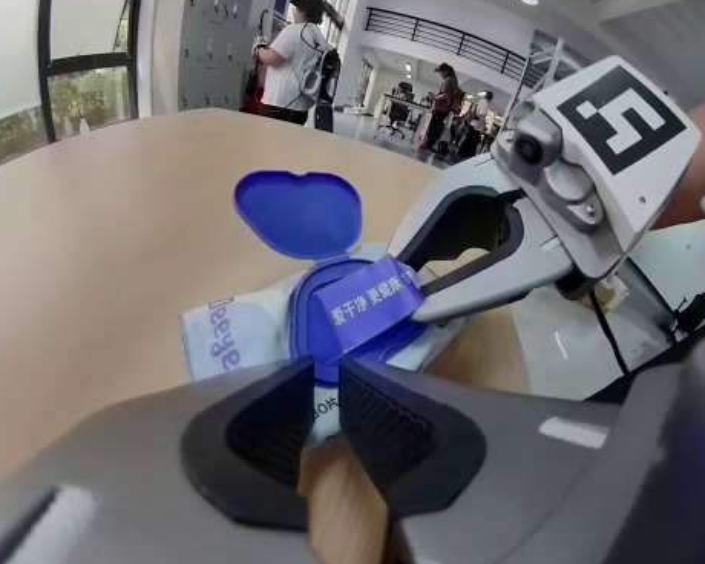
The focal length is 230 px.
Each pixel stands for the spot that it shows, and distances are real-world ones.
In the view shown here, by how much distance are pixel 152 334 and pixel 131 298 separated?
4.3 centimetres

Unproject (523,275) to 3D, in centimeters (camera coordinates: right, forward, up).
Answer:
(9.4, 11.5, 0.1)

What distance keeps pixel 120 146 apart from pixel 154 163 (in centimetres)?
16.7

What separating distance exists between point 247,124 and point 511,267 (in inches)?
30.73

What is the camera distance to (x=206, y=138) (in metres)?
0.412

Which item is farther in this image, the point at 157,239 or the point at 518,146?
the point at 157,239

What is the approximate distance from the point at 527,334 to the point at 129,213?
2098mm

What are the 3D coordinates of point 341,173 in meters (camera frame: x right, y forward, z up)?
(-0.020, 0.433, 0.218)

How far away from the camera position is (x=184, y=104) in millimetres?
1398

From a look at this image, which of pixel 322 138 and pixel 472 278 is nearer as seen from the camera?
pixel 472 278

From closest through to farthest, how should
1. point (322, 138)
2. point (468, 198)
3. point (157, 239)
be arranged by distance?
1. point (468, 198)
2. point (157, 239)
3. point (322, 138)

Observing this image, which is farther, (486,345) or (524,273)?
(486,345)

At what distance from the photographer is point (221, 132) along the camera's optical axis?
470 mm

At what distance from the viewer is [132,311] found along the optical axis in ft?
0.433

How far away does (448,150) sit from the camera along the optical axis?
4.115 metres

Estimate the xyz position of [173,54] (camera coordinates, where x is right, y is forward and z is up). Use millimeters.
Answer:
(-1464, 1017, 1880)

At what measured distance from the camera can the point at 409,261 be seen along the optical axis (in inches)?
6.28

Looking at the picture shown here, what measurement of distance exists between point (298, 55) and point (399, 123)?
398.8cm

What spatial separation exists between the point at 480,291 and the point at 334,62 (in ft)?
6.340

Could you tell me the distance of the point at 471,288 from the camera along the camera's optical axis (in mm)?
128

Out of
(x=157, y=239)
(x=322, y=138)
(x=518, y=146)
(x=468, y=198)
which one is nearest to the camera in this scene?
(x=518, y=146)

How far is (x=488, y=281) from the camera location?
124 millimetres

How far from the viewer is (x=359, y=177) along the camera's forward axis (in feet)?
1.455
